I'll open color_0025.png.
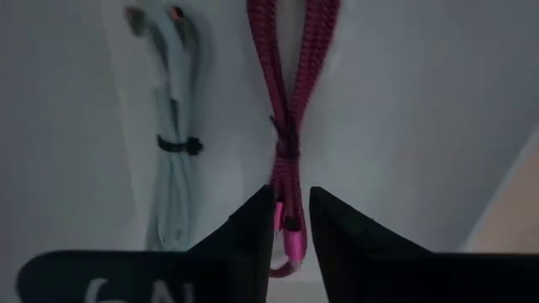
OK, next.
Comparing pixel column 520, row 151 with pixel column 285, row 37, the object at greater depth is pixel column 520, row 151.
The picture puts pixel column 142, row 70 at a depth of 10.1 cm.
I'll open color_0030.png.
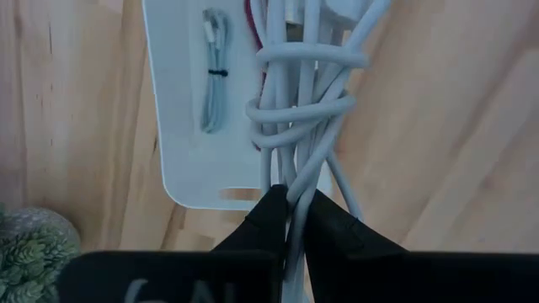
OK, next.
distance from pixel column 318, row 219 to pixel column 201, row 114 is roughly 20.1 cm
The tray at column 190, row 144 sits 23.9 cm from the camera.
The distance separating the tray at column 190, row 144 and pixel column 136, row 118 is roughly 8.1 cm.
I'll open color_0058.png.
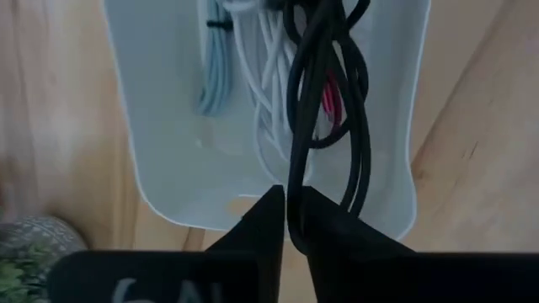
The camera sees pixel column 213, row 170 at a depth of 18.7 cm.
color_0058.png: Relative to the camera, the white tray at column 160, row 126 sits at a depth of 15.3 cm.
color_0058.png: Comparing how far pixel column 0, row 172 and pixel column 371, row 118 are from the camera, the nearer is pixel column 371, row 118.
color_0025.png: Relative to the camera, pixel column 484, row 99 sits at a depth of 11.8 cm.
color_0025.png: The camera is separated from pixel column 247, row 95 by 10.6 cm.
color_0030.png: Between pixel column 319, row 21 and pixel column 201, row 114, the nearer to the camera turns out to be pixel column 319, row 21.
